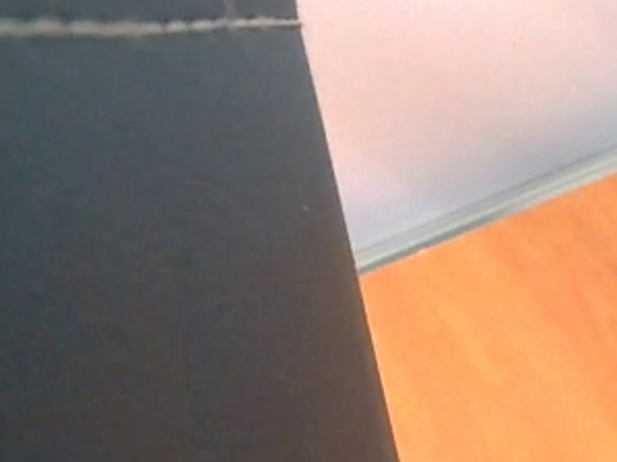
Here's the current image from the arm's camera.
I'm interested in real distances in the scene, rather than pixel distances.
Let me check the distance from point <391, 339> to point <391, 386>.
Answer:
46 millimetres
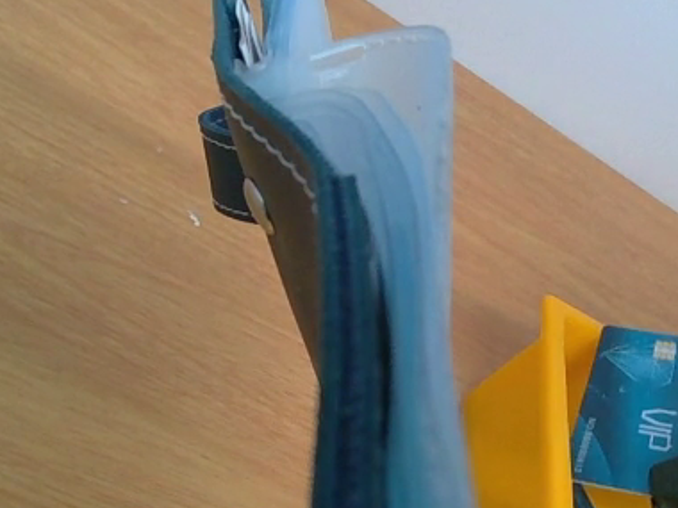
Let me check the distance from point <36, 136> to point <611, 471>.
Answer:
275 millimetres
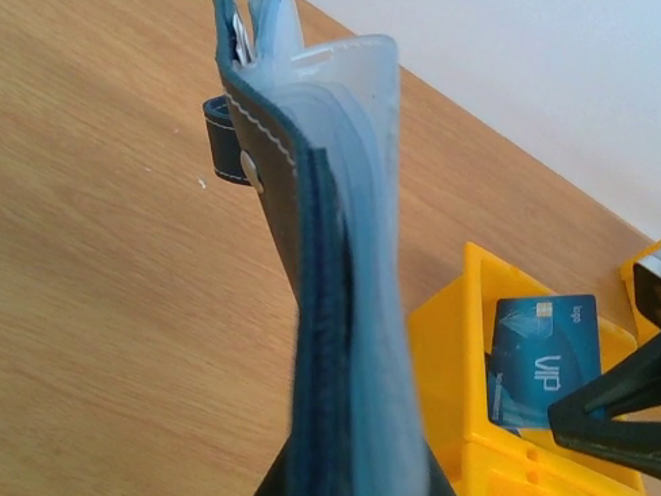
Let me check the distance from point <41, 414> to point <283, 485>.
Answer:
192 millimetres
